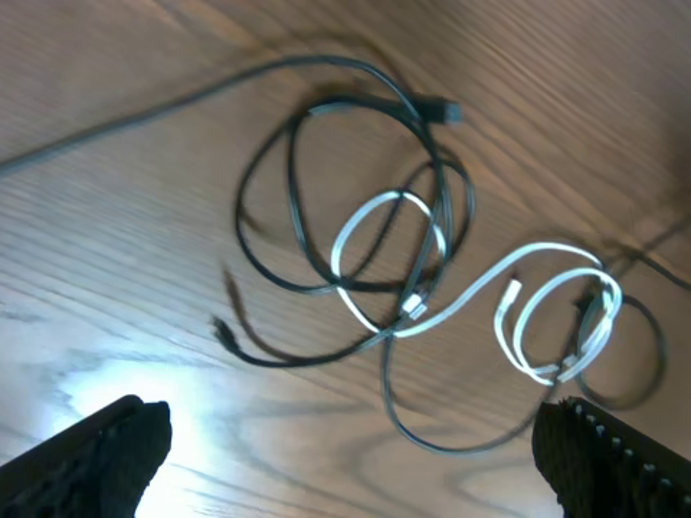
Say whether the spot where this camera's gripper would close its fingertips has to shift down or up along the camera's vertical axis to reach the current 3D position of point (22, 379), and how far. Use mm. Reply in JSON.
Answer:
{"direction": "down", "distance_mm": 35}

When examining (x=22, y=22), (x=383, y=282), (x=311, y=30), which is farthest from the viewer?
(x=383, y=282)

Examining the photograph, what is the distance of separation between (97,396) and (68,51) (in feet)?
0.647

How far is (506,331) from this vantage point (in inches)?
14.59

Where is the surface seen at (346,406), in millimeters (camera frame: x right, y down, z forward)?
(1, 107, 338)

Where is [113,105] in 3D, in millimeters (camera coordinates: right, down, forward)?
(-129, -85, 260)

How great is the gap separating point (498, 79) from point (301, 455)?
303mm

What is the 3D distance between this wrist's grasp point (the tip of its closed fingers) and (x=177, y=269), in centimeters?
21.8

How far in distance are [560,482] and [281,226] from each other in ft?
0.765

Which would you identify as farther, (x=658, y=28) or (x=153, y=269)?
(x=658, y=28)

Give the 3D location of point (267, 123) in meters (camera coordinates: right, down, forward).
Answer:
(-0.048, -0.083, 0.287)

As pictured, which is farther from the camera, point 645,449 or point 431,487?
point 431,487

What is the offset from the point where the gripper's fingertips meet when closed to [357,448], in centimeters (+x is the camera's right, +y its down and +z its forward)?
(0.8, 10.7, 25.2)

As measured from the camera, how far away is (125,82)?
26.0 cm

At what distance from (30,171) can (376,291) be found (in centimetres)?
21.8

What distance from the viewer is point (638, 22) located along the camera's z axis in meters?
0.359

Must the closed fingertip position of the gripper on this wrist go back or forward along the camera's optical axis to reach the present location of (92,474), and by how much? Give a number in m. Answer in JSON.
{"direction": "back", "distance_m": 0.018}

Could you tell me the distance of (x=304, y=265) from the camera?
310 mm

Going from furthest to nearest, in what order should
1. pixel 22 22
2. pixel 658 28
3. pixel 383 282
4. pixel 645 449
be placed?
pixel 658 28, pixel 383 282, pixel 22 22, pixel 645 449

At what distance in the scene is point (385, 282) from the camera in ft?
1.084

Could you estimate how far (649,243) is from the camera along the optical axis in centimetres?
40.3

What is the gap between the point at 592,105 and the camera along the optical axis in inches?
14.15

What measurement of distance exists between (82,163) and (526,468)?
0.411 metres

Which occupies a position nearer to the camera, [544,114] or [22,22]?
[22,22]

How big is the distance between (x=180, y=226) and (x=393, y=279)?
5.76 inches

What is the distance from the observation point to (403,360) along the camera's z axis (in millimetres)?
346

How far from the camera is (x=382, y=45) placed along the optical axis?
0.986ft
